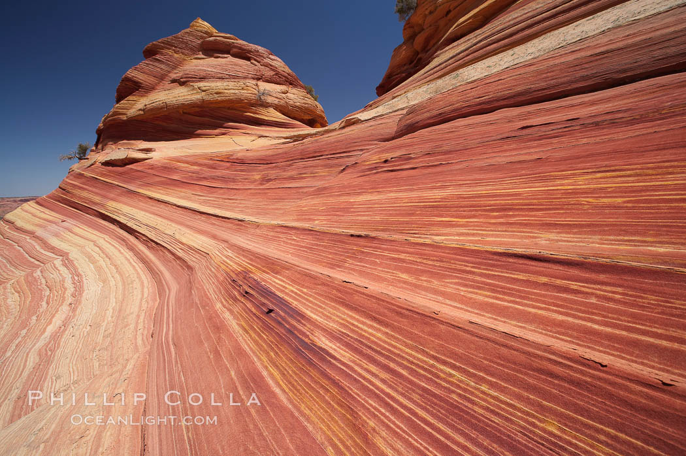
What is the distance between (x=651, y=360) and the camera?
116 centimetres

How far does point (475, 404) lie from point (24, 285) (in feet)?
29.3

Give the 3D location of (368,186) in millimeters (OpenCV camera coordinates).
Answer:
(472, -759, 4184)

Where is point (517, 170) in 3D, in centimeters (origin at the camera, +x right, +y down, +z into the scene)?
(211, -70, 276)

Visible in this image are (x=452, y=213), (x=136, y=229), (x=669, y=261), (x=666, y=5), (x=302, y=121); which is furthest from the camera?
(x=302, y=121)

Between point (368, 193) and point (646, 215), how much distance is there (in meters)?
2.99

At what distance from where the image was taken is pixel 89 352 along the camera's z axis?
9.72 ft

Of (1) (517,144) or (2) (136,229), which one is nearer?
(1) (517,144)

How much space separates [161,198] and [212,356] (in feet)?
23.8

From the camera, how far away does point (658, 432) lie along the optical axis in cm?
99

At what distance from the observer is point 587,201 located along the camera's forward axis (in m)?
2.03

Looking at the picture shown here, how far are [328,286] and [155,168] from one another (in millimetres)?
9764

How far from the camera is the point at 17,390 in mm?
2596

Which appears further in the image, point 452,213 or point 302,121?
point 302,121

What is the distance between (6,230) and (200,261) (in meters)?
11.8

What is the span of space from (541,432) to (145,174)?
11.8 meters

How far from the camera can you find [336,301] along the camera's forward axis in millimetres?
2352

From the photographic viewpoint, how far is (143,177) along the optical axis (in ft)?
28.2

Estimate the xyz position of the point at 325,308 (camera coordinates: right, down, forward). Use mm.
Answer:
(-184, 820, 2344)

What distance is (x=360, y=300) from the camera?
2238 mm

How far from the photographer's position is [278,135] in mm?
11570

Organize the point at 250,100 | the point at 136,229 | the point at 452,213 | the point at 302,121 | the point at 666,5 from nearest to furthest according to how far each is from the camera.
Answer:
1. the point at 452,213
2. the point at 666,5
3. the point at 136,229
4. the point at 250,100
5. the point at 302,121

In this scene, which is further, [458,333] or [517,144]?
[517,144]
